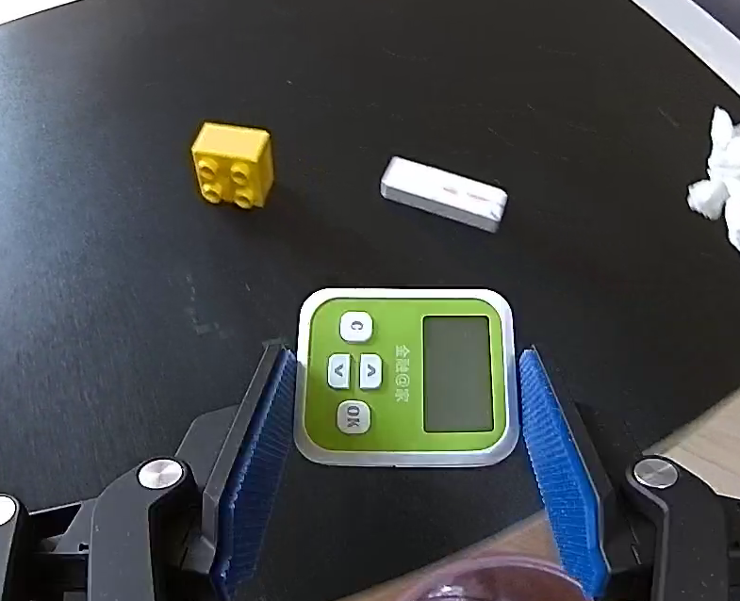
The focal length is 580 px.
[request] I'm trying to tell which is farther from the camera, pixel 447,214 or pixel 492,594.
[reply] pixel 492,594
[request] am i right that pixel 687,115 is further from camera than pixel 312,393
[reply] Yes.
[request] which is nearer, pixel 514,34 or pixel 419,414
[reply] pixel 419,414
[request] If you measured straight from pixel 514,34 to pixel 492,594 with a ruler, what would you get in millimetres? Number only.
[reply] 518
